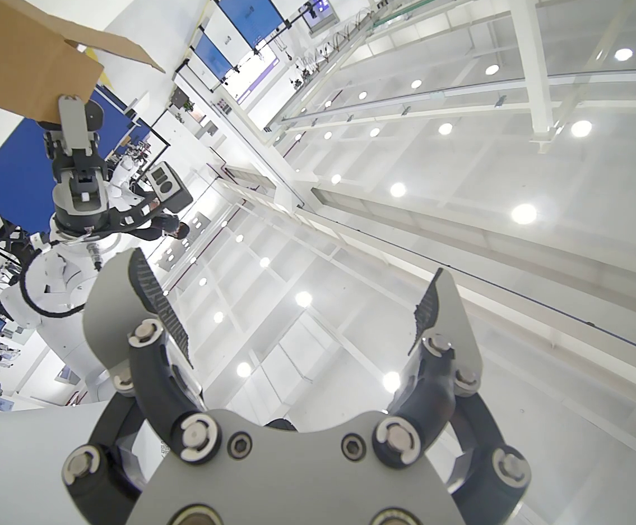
[request] Is point (430, 66) nearer the camera than point (159, 36), or is it the reverse? Return JSON.
[reply] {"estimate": "point (159, 36)"}
[request] What's the distance from my viewpoint to point (351, 47), in metres? Round it. Return JSON.
[reply] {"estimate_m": 6.5}
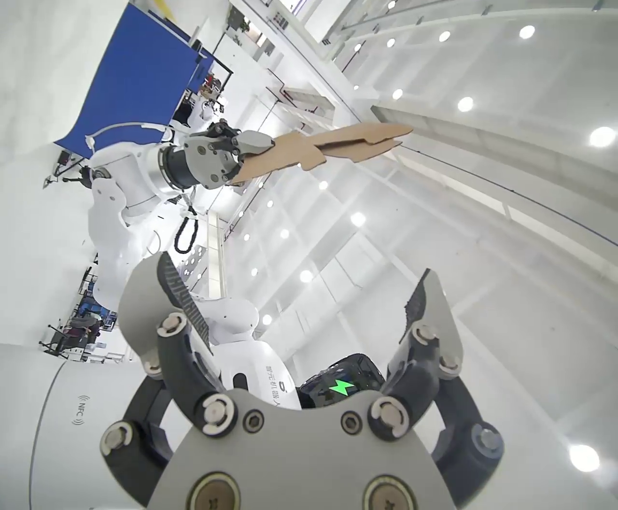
[request] Is point (283, 231) nearer the camera than point (529, 97), or is it the reverse? Return JSON.
[reply] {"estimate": "point (529, 97)"}
[request] What's the distance from my viewpoint to point (204, 63), in metres? Round it. Return JSON.
[reply] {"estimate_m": 2.4}
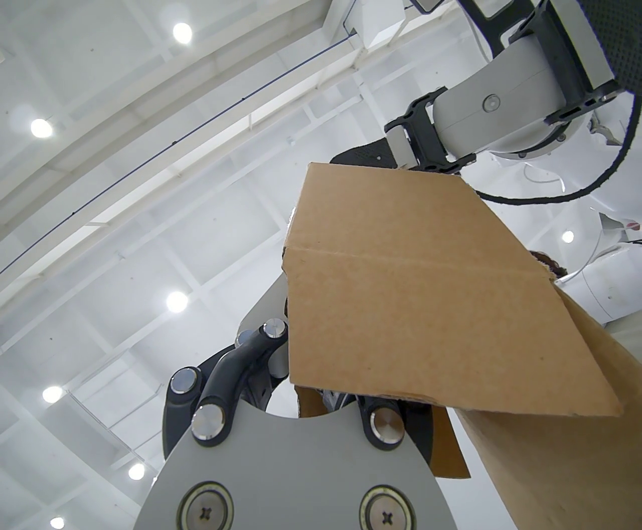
[request] Is point (104, 425) nearer the camera than point (377, 416), or is it the reverse? Return JSON.
[reply] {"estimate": "point (377, 416)"}
[request] What's the distance from my viewpoint to point (202, 148), in metres? Round it. Return JSON.
[reply] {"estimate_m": 3.3}
